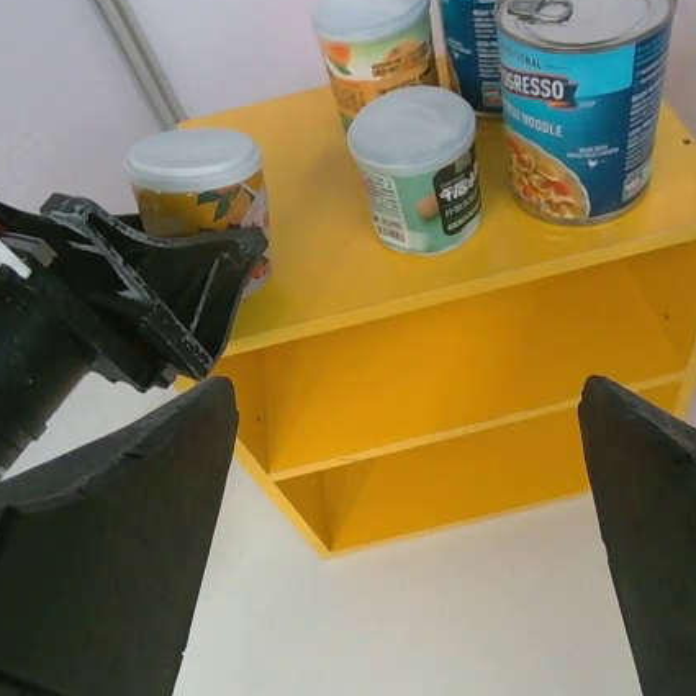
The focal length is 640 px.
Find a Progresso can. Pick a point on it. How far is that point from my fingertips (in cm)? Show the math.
Where the fingertips would meet: at (406, 388), depth: about 14.9 cm
Progresso can: at (585, 30), depth: about 29.9 cm
Forward = object depth - fingertip depth = 29.9 - 14.9 = 15.0 cm
Right of the fingertips: about 8.2 cm
Down from the fingertips: about -15.1 cm
Total distance = sqrt(forward^2 + right^2 + down^2) = sqrt(15.0^2 + 8.2^2 + (-15.1)^2) = 22.8 cm
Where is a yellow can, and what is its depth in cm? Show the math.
Position in the image: (197, 180)
Edge pixels: (132, 184), (265, 180)
Span in pixels = sqrt((265 - 132)^2 + (184 - 180)^2) = 133 px
Actual span: about 6.3 cm
Depth = focal length * actual span / span in pixels = 640 * 6.3 / 133 = 30.3 cm
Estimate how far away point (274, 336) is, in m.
0.361
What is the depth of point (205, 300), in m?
0.303
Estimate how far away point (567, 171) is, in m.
0.338
